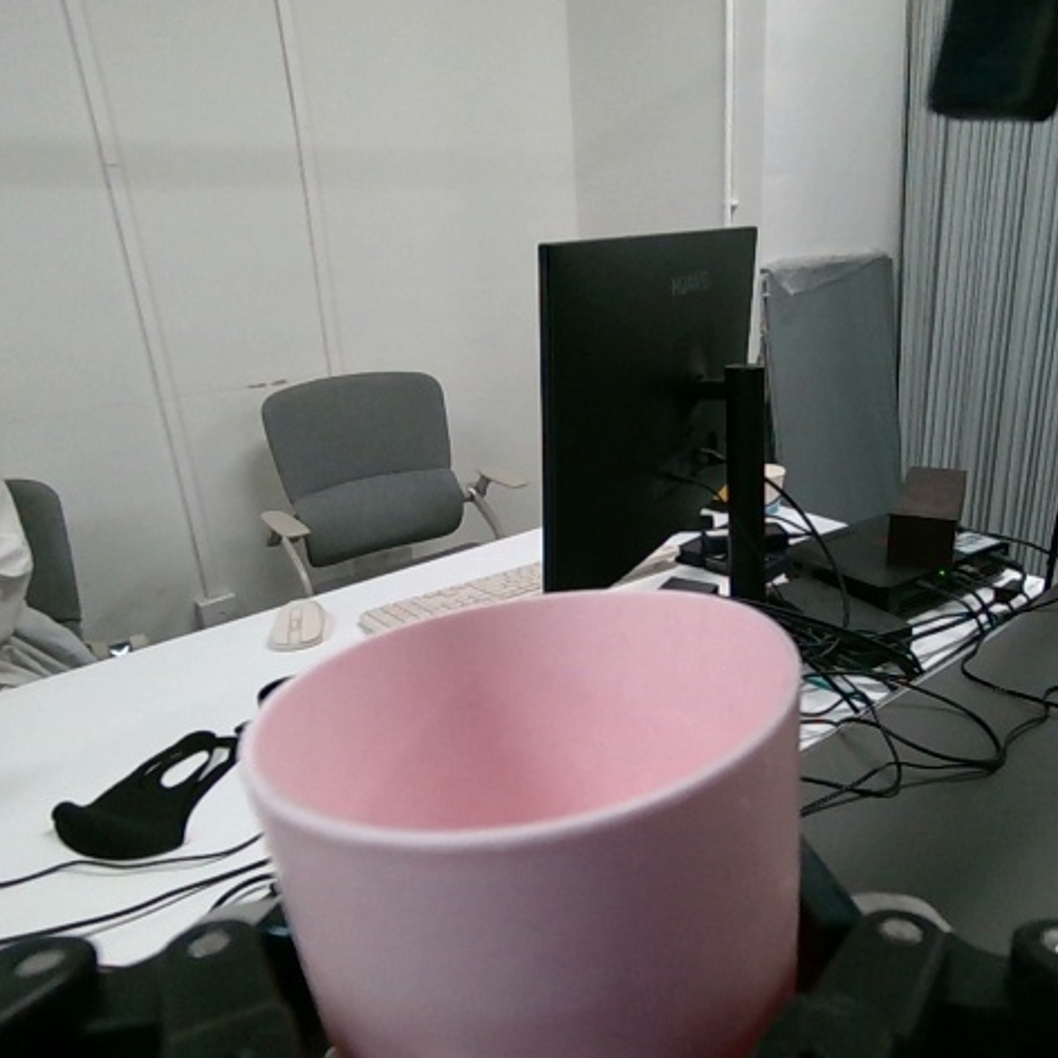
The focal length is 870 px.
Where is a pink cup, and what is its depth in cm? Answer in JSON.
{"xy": [532, 841], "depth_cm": 8.6}
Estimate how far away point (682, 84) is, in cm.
216.6
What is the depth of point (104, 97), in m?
1.764
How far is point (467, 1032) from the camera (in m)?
0.094
